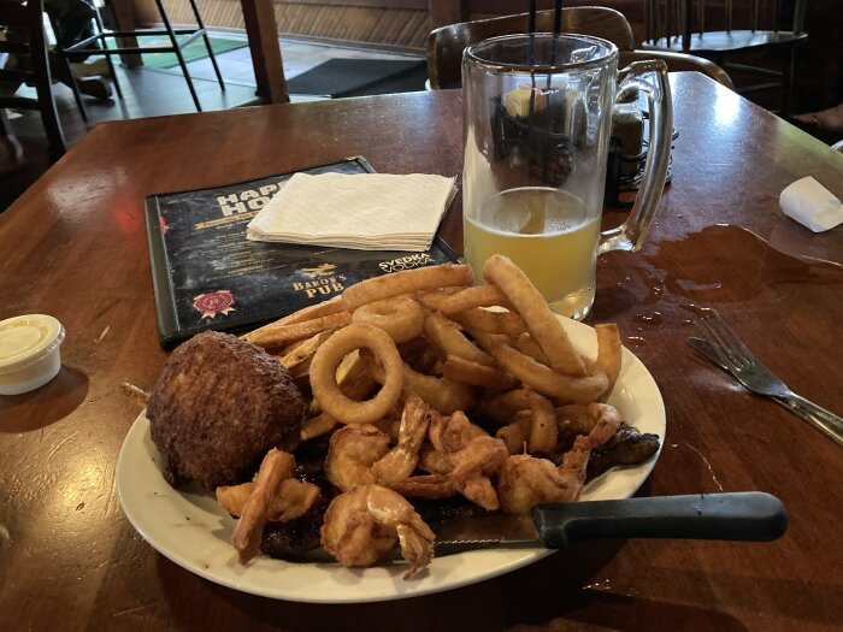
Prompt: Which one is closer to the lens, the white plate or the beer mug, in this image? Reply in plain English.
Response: The white plate is in front.

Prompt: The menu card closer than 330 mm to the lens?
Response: no

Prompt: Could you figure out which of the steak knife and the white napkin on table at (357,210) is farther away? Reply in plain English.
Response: Probably the white napkin on table.

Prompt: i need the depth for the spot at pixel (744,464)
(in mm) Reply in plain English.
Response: Approximately 499 mm.

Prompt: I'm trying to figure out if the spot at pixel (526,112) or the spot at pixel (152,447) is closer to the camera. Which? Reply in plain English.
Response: The closer one is the spot at pixel (152,447).

